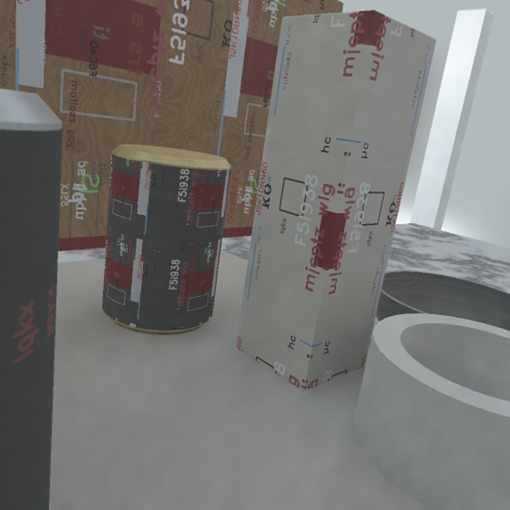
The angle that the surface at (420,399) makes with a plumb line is 0 deg.
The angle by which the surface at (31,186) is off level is 90 deg.
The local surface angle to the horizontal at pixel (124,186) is 90 deg.
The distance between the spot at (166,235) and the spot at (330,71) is 0.126 meters.
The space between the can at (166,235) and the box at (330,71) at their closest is 0.029 meters.
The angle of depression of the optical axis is 15 deg.
